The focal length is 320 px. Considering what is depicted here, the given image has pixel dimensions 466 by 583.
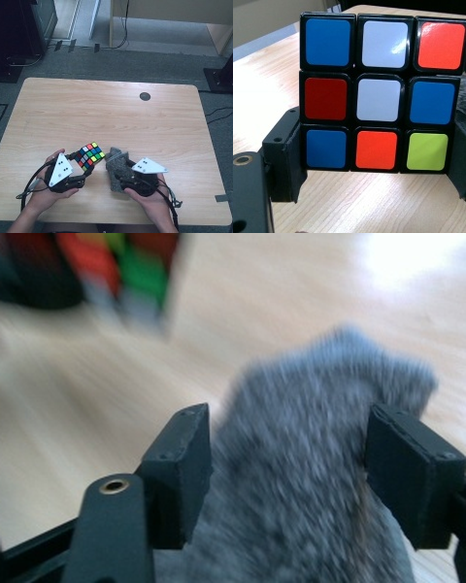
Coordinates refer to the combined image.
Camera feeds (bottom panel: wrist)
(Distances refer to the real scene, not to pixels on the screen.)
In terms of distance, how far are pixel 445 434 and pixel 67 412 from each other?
0.253 metres

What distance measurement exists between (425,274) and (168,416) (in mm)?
272

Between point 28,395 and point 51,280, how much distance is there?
18.4cm

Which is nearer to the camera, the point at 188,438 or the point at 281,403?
the point at 188,438

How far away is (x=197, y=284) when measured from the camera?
1.132 feet

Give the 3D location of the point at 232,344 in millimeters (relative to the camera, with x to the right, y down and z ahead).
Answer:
(0, -52, 263)

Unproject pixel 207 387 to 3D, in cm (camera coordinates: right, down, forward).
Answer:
(-1.8, -1.5, 23.4)

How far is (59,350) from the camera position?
30.2 centimetres

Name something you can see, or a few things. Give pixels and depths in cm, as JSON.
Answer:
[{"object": "cloth", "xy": [312, 474], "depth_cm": 9.7}]

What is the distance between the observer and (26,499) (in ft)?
0.648

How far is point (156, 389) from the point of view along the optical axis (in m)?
0.242

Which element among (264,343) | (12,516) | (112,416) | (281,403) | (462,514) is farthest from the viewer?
(264,343)

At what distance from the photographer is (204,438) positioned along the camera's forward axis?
0.094 meters

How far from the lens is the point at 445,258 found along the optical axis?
300 millimetres

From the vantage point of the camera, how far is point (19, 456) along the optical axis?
0.728ft

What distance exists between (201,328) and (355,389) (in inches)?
7.99

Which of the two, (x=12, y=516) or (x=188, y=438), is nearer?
(x=188, y=438)

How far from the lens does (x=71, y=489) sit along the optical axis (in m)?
0.197
